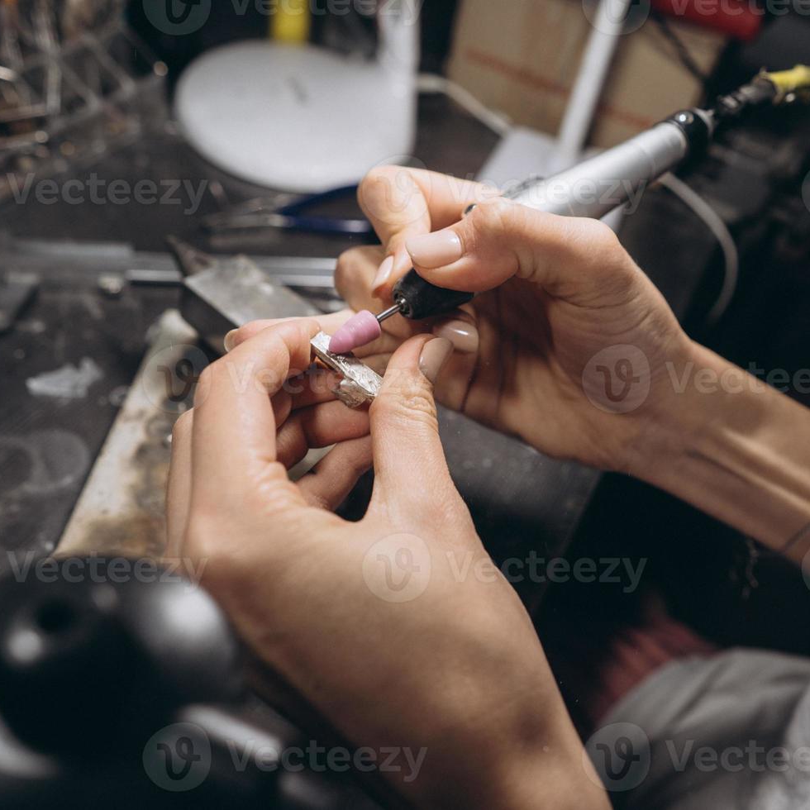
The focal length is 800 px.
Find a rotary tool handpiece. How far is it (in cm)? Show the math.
Pixel: (577, 196)
Opposite edges: (384, 315), (706, 116)
Size in the image = sqrt((706 - 384)^2 + (315 - 116)^2) = 379 px
Physical size: about 12.9 cm
Distance from the camera = focal length * physical size / size in the image = 800 * 12.9 / 379 = 27.2 cm
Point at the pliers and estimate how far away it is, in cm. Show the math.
Pixel: (288, 215)
Opposite edges: (201, 221), (366, 220)
Size in the image = sqrt((366 - 201)^2 + (221 - 220)^2) = 165 px
Physical size: about 8.1 cm
Distance from the camera = focal length * physical size / size in the image = 800 * 8.1 / 165 = 39.3 cm
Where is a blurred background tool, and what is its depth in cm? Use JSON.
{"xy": [100, 269], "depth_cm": 35.9}
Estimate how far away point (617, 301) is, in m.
0.28
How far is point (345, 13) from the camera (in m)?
0.49
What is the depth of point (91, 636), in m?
0.13
